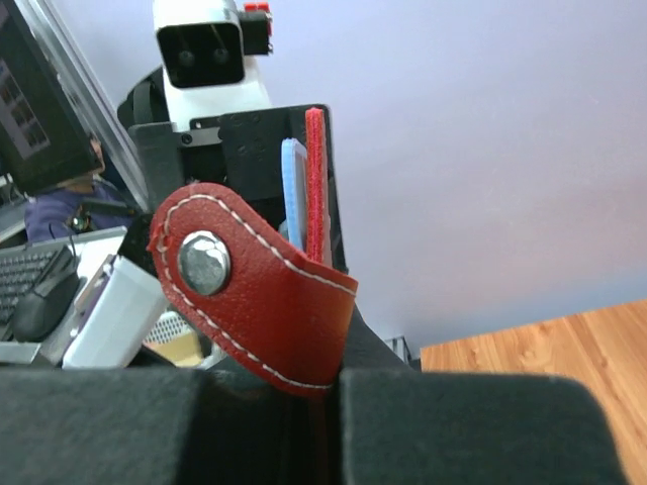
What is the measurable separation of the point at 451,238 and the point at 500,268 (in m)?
0.10

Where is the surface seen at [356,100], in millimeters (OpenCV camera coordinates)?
(47, -201, 612)

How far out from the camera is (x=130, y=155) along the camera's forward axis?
26.55 inches

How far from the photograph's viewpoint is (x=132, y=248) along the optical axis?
358 mm

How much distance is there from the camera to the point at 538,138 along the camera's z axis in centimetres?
60.2

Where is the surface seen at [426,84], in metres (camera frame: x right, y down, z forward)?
(0.142, -0.218, 0.590)

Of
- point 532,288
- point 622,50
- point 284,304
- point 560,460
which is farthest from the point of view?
point 532,288

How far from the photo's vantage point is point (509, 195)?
2.114 ft

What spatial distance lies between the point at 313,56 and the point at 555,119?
1.137ft

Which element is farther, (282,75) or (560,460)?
(282,75)

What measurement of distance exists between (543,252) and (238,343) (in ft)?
2.31

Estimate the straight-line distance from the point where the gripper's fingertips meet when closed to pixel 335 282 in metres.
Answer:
0.08

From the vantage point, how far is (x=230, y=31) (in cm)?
22.2

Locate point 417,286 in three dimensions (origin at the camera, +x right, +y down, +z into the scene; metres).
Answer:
(0.160, 0.075, 0.737)

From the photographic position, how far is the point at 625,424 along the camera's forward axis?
1.635 ft

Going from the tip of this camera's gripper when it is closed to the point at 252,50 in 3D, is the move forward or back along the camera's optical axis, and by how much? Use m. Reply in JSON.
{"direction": "forward", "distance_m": 0.087}

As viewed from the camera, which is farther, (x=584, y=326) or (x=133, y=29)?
(x=584, y=326)

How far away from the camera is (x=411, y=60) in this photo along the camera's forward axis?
0.58m

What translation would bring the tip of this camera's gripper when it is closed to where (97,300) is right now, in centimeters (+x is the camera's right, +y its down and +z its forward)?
(-21.0, 3.5, 26.2)

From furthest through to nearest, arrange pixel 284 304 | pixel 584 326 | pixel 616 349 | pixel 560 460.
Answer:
1. pixel 584 326
2. pixel 616 349
3. pixel 284 304
4. pixel 560 460

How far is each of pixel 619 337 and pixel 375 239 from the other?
0.39m

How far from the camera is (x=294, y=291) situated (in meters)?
0.07

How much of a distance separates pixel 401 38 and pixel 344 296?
0.58 metres

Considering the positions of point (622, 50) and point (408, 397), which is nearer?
point (408, 397)

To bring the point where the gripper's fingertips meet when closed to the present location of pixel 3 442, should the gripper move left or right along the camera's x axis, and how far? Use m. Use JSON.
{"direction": "left", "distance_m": 0.024}

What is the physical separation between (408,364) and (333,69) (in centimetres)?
49.4

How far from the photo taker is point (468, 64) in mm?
571
